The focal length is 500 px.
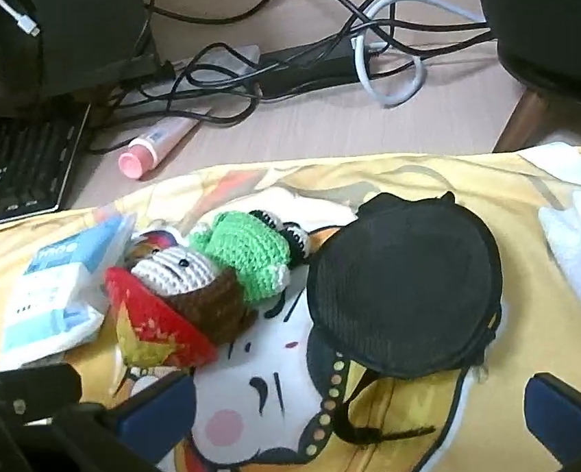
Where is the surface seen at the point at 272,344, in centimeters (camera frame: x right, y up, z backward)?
(-1.1, -6.1, -28.7)

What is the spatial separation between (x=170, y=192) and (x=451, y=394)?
27.7 cm

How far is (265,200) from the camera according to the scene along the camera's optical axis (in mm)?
378

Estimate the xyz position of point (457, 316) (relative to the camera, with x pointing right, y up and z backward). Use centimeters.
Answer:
(7.7, -3.7, -22.5)

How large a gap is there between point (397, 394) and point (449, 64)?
1.202ft

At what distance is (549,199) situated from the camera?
1.011 ft

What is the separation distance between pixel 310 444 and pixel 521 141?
26.4cm

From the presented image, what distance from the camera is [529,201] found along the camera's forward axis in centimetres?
31.3

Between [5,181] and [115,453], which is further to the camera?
[5,181]

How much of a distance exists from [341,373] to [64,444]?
20.3cm

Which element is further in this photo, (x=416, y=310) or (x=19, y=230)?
(x=19, y=230)

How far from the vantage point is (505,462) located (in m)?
0.201

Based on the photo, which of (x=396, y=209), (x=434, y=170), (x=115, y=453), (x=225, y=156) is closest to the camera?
(x=115, y=453)

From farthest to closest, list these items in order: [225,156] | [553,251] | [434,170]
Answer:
[225,156]
[434,170]
[553,251]

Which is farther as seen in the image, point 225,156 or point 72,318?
point 225,156

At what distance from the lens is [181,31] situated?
0.565 metres

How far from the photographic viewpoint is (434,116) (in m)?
0.422

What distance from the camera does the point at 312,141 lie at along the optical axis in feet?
1.430

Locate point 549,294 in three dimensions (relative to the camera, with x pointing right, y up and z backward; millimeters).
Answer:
(142, -32, -256)

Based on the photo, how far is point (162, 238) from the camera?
38.7cm

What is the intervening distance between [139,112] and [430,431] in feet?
1.514

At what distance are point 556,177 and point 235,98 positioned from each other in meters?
0.334

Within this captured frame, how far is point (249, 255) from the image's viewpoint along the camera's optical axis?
0.294 meters
